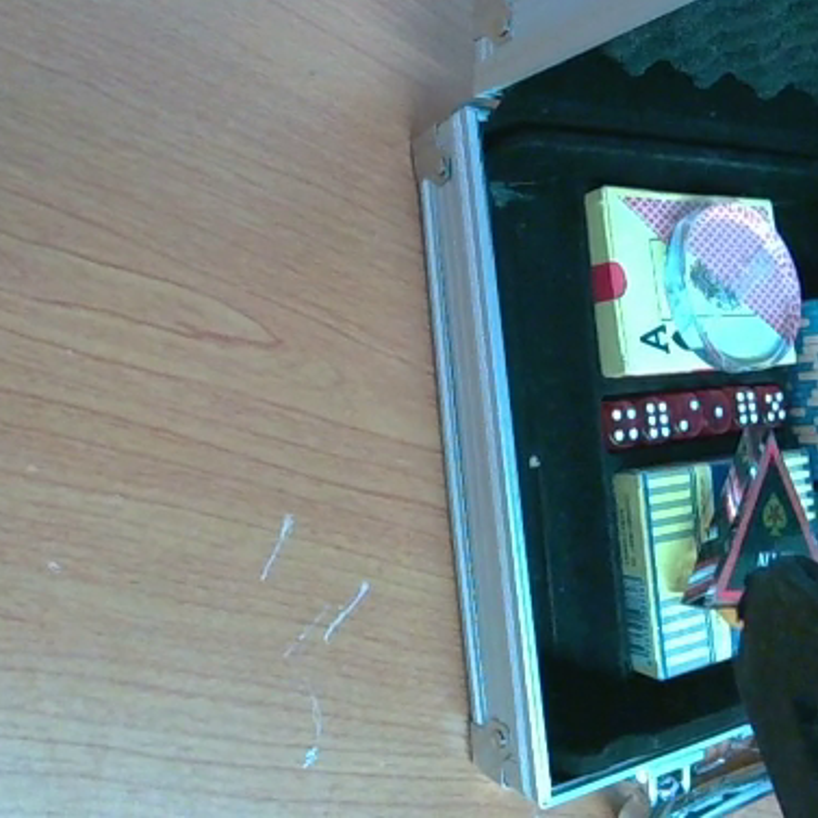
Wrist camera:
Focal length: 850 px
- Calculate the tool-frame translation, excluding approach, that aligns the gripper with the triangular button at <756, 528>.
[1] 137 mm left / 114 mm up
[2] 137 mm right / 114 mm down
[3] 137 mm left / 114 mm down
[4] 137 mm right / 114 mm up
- [2]
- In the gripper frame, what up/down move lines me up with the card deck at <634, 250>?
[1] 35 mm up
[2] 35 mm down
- [2]
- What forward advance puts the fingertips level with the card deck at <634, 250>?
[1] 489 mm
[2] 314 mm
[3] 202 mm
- [3]
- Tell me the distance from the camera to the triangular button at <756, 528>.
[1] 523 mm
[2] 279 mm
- [2]
